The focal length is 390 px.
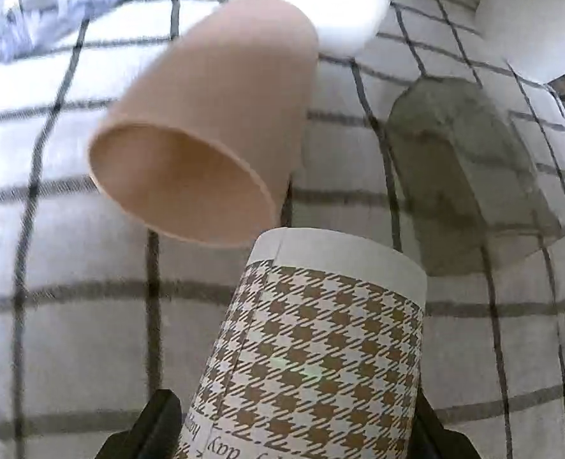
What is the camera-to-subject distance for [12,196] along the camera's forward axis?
0.154m

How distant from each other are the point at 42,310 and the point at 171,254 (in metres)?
0.062

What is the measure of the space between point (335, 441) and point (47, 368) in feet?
0.404

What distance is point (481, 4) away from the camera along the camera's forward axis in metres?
0.318

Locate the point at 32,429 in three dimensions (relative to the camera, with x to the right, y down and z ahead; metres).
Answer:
(-0.102, 0.075, 0.118)

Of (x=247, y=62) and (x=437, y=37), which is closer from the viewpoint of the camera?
(x=247, y=62)

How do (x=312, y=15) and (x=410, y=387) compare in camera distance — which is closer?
(x=410, y=387)

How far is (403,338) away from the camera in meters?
0.089

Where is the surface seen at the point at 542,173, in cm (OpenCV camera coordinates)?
(20.1, -5.2, 25.4)

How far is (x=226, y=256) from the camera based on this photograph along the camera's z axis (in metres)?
0.168

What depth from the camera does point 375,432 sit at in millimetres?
73

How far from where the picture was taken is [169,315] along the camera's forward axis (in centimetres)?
15.1

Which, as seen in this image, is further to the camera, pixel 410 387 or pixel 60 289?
pixel 60 289

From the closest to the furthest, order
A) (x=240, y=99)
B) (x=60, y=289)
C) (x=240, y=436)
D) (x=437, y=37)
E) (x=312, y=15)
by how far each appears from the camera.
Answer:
(x=240, y=436) < (x=240, y=99) < (x=60, y=289) < (x=312, y=15) < (x=437, y=37)

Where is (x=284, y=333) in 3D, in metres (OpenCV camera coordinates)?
(0.000, 0.023, 0.083)

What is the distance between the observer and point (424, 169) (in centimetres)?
21.8

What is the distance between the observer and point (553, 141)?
0.279 m

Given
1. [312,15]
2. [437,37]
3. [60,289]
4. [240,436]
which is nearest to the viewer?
[240,436]

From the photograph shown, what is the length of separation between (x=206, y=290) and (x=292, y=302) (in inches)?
3.15

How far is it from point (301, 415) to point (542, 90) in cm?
39.9

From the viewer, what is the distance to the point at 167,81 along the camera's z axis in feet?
0.381

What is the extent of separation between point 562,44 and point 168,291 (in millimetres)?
382

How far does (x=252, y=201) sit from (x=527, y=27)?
1.058 feet
